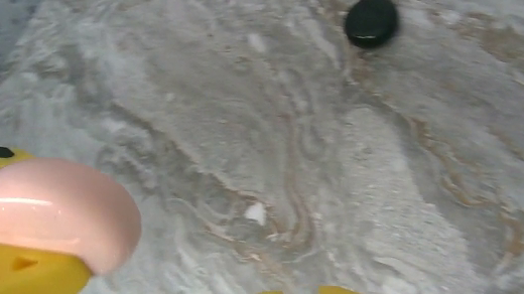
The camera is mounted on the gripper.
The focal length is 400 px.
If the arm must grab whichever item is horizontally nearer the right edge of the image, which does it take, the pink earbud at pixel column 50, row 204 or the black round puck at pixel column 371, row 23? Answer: The black round puck
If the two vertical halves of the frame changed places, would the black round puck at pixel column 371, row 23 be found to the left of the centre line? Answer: Yes
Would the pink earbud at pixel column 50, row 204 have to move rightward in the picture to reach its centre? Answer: Yes
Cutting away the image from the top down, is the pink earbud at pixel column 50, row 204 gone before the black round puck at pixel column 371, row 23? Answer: No
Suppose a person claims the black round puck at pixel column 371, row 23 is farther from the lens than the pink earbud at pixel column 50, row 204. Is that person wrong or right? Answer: Right
